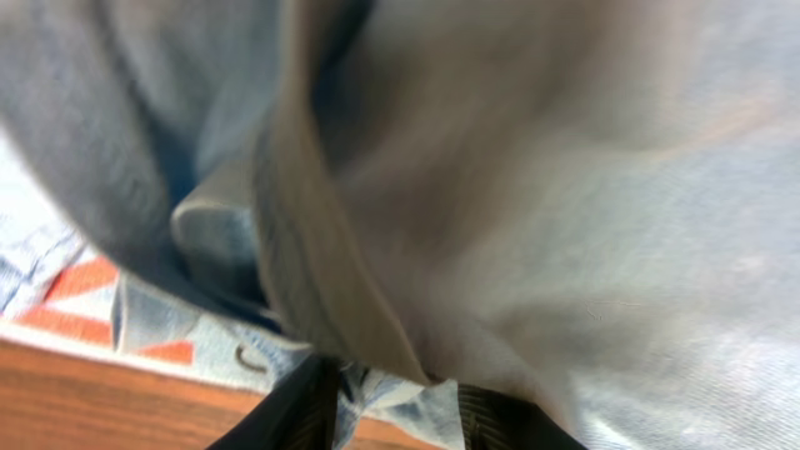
### Looking at the image, how far left or right of the fingertips is the garment at pixel 520,173 in centimeters? Format: JSON Positive means right.
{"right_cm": 2.3}

